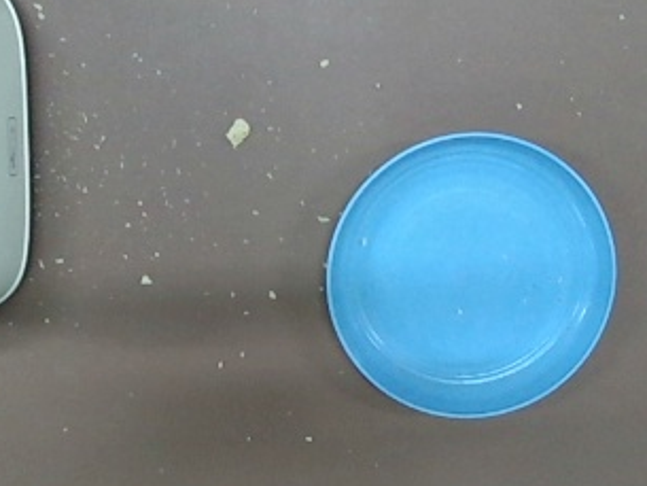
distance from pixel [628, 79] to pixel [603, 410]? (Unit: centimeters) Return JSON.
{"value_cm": 24.0}

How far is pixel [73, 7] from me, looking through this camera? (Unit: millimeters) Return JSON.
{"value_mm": 546}

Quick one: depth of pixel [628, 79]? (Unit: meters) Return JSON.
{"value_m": 0.567}

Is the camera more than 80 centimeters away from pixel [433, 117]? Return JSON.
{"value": false}

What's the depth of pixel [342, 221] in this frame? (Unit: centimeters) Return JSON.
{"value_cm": 55.5}

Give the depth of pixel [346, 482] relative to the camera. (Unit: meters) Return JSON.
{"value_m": 0.610}

